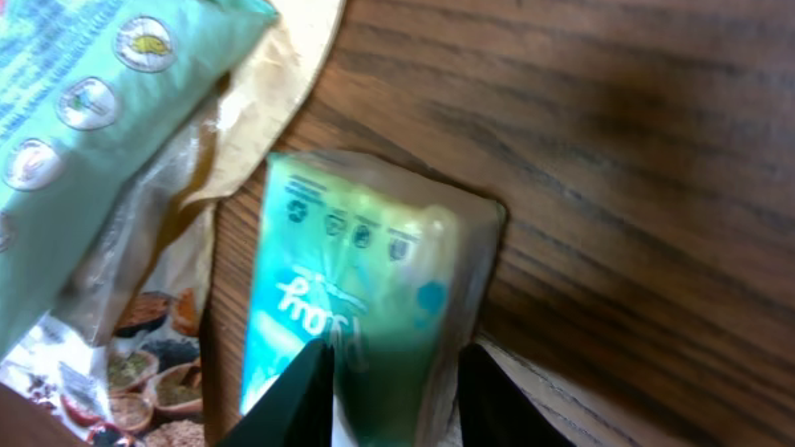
### Could you tell me the side and height adjustment to line the gripper up with the teal packet at (114, 41)?
left by 68 mm, up by 65 mm

### what's the forward distance to the teal packet at (114, 41) from the fingertips along the gripper's pointing direction
roughly 34 mm

